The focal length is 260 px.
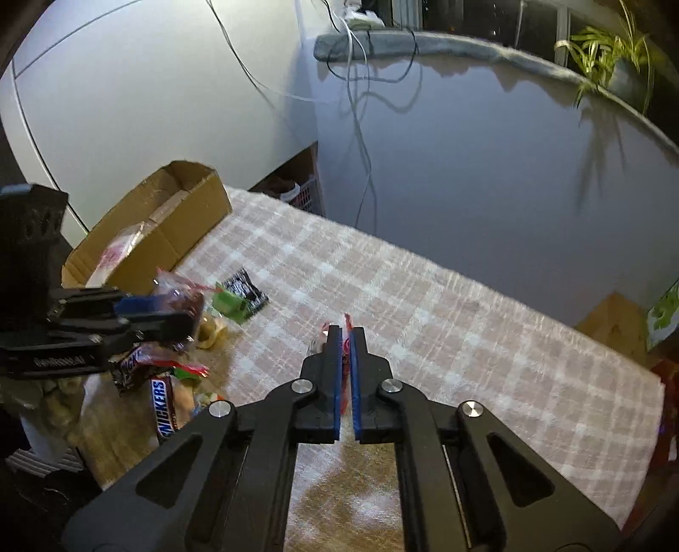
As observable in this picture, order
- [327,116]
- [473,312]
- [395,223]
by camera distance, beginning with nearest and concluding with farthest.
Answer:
[473,312]
[327,116]
[395,223]

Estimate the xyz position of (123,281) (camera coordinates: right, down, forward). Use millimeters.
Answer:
(-235, 13, 211)

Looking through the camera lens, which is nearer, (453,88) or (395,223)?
(453,88)

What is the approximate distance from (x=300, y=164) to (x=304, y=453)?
769 millimetres

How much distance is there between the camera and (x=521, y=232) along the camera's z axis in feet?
1.717

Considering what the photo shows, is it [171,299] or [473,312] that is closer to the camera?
[171,299]

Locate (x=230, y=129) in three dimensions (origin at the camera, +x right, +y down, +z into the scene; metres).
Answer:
(-0.237, -0.297, 0.467)

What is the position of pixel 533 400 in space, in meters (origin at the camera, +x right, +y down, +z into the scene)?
(0.154, 0.105, 0.148)

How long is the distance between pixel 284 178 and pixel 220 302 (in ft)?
2.054

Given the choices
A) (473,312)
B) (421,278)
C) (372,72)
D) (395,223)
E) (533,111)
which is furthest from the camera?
(395,223)

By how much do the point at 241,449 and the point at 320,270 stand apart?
19.6 centimetres

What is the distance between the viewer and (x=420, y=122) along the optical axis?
50.3 cm

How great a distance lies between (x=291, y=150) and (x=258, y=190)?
160mm

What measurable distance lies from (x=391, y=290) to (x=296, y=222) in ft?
0.451

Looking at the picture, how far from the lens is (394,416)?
7.1cm

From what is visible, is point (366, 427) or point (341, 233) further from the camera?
point (341, 233)

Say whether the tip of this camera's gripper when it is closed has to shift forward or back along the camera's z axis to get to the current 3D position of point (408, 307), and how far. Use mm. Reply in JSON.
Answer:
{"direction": "forward", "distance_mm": 87}

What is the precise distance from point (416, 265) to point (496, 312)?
8.8 cm

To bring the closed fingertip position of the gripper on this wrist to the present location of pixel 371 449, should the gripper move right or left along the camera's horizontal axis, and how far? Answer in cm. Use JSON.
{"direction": "right", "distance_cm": 2.0}

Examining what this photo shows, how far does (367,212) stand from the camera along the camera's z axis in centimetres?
81.4

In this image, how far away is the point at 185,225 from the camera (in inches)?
10.49

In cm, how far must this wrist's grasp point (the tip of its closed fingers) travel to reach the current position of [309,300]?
10.6

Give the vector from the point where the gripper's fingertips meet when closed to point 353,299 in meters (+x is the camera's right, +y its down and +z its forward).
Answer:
(0.009, -0.010, 0.098)

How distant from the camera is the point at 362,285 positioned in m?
0.235

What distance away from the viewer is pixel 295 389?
7.7 cm

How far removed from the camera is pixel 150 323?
0.409 ft

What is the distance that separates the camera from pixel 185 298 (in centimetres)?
15.5
